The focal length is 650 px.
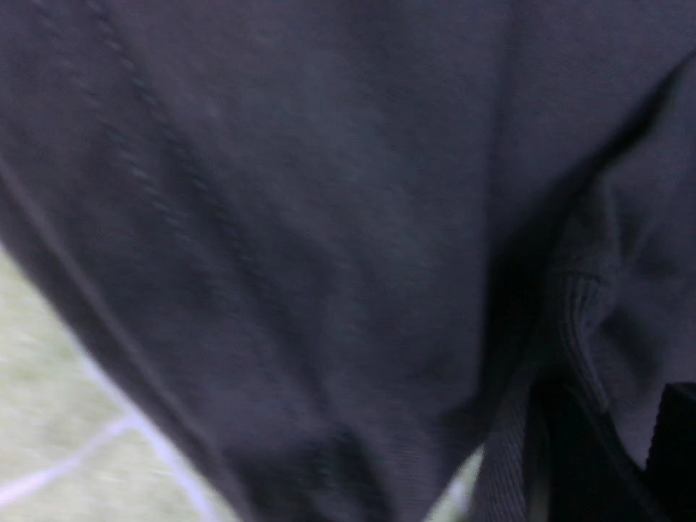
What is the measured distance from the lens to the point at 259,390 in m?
0.115

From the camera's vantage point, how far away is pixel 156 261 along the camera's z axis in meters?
0.101

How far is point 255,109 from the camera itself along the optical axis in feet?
0.325

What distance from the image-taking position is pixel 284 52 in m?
0.097

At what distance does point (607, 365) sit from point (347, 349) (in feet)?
0.211

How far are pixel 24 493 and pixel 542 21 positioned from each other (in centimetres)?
11.7

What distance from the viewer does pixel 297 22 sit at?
0.096 metres

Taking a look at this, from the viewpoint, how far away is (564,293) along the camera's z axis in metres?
0.130

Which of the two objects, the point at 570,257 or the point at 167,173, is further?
the point at 570,257

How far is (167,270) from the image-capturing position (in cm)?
10.2

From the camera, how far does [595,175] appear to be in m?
0.131

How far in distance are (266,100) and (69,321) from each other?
4.4cm

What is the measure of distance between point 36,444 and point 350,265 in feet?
0.189

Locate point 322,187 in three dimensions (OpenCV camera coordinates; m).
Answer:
(-0.004, -0.012, 0.107)

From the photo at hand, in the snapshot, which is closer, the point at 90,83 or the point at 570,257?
the point at 90,83

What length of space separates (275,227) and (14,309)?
1.57 inches

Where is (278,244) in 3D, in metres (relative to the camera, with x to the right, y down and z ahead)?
(-0.011, -0.003, 0.108)

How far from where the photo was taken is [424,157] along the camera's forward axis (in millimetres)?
112

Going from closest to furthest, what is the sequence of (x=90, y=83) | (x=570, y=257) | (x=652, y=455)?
(x=90, y=83)
(x=652, y=455)
(x=570, y=257)

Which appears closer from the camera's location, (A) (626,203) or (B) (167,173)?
(B) (167,173)

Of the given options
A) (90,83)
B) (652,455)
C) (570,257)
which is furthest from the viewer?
(570,257)

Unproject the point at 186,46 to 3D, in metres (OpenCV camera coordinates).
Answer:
(-0.022, -0.030, 0.092)
